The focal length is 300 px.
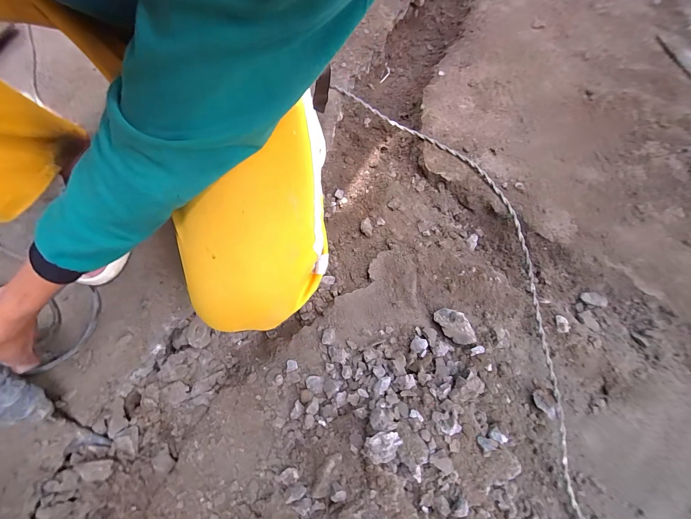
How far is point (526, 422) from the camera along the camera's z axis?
460 mm

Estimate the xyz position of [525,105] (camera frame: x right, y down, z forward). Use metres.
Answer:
(0.401, -0.341, 0.665)

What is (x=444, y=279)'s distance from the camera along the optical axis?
1.789 ft

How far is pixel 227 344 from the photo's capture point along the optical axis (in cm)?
52.5

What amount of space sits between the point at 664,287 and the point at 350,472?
0.613m

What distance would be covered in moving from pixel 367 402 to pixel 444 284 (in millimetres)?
242

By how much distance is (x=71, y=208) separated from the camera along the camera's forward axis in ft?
0.933

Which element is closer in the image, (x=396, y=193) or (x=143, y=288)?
(x=143, y=288)

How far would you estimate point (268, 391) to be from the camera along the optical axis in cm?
47.6

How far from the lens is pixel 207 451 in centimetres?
44.5

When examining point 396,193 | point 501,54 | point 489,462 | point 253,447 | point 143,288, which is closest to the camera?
point 489,462

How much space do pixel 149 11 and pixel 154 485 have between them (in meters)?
0.588

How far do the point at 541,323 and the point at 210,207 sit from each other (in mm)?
533

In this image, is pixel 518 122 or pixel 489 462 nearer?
pixel 489 462

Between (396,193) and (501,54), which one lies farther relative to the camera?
(501,54)

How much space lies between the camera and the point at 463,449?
0.411 metres

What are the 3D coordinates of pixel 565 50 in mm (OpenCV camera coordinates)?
(559, -531, 763)

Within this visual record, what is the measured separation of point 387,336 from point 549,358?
0.846 ft

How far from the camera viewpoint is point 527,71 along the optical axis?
67.3 cm

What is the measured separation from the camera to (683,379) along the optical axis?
1.576ft

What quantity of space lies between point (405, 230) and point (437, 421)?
347mm

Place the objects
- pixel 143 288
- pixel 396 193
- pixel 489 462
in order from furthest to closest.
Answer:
pixel 396 193 → pixel 143 288 → pixel 489 462

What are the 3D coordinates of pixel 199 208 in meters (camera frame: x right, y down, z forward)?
(-0.135, -0.047, 0.278)
